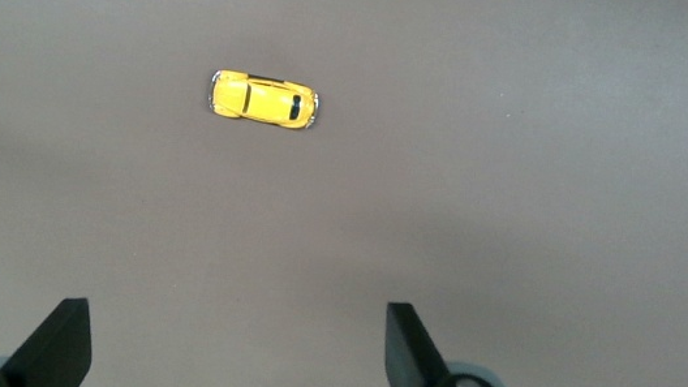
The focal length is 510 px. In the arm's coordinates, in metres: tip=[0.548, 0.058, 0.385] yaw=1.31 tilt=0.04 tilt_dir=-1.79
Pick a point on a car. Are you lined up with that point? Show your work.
Car: pixel (265, 99)
Spot straight below the gripper: (277, 143)
Gap right in the picture ≈ -0.010 m
Gap up in the picture ≈ 0.049 m
Picture right, in the arm's axes = (cos(yaw), sin(yaw)) = (cos(1.31), sin(1.31)) = (0.258, 0.966)
Picture up, in the arm's axes = (-sin(yaw), cos(yaw)) = (-0.966, 0.258)
Move = gap right × picture right + gap up × picture up = -0.010 × (0.258, 0.966) + 0.049 × (-0.966, 0.258) = (-0.050, 0.003) m
New position = tip + move = (0.548, 0.058) + (-0.050, 0.003) = (0.498, 0.061) m
Length of the move = √((-0.050)² + 0.003²) = 0.050 m
Lined up (within 0.02 m)? 0.050 ≥ 0.02, so no
